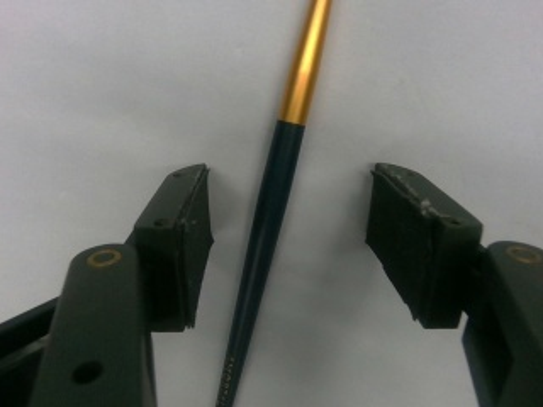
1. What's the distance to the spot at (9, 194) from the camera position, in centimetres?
11 cm
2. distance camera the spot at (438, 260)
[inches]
3 in
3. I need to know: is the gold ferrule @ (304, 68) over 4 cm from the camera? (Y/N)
Y
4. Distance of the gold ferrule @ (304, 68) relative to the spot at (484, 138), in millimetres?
51 mm
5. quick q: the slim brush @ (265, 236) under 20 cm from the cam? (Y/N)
Y
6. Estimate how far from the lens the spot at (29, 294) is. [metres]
0.11 m
